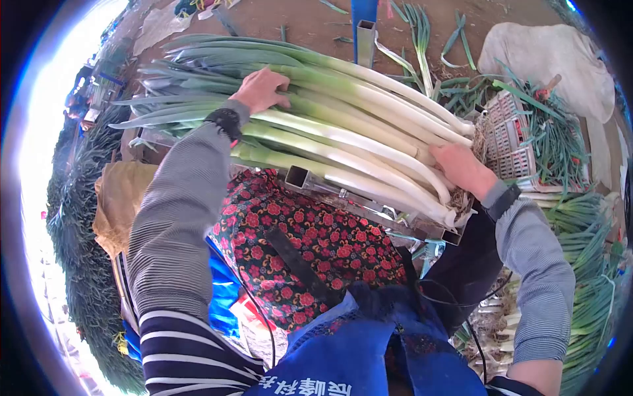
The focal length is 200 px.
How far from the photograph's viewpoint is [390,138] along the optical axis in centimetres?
37.7

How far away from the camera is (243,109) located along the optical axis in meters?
0.26

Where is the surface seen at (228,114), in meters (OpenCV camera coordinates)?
(-0.146, -0.126, 0.243)

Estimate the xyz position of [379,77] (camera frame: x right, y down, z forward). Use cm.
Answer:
(9.9, -25.9, 35.1)

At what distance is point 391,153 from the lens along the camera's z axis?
0.34 m

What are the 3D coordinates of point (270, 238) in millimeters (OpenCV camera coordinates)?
(-105, 61, 336)

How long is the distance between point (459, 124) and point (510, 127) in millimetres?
442

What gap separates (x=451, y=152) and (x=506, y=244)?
180 millimetres

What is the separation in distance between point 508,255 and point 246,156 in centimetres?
48.7

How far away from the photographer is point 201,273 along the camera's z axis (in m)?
0.15

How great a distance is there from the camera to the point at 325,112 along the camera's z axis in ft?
1.26

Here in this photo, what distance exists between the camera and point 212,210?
221 mm

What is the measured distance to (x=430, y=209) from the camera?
33.5 cm

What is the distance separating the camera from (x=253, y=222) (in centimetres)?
34.4

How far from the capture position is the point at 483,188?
25.7 cm

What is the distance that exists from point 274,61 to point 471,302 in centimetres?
65.0
